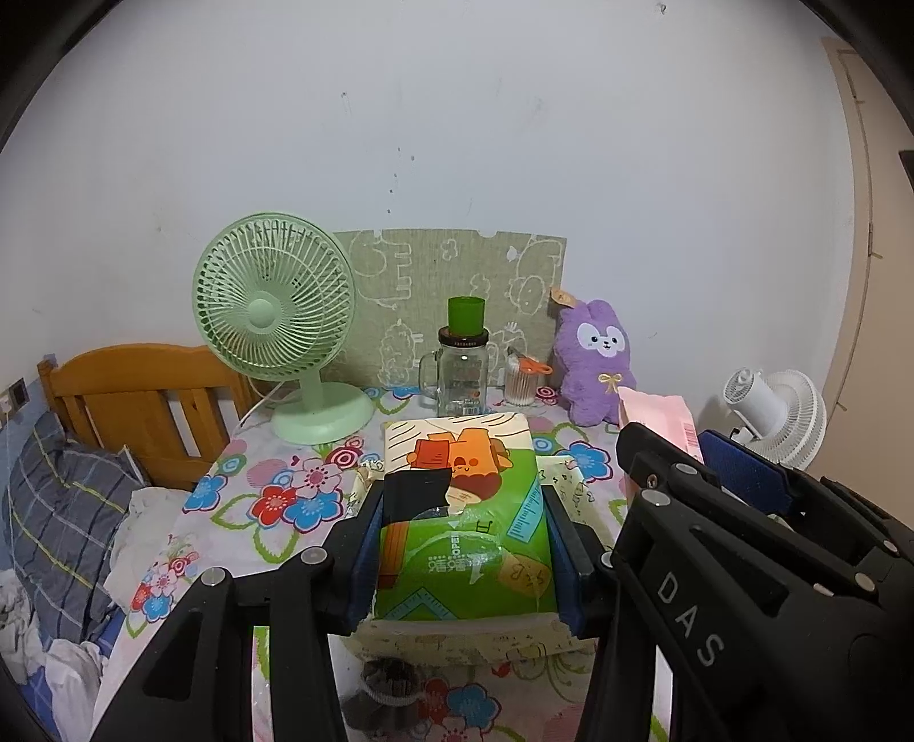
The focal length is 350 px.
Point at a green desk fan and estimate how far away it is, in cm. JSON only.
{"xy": [274, 292], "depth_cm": 33.4}
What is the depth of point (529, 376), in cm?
56.9
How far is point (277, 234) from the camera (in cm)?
31.4
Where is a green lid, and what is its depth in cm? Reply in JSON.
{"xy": [464, 310], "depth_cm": 46.6}
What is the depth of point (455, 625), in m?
0.078
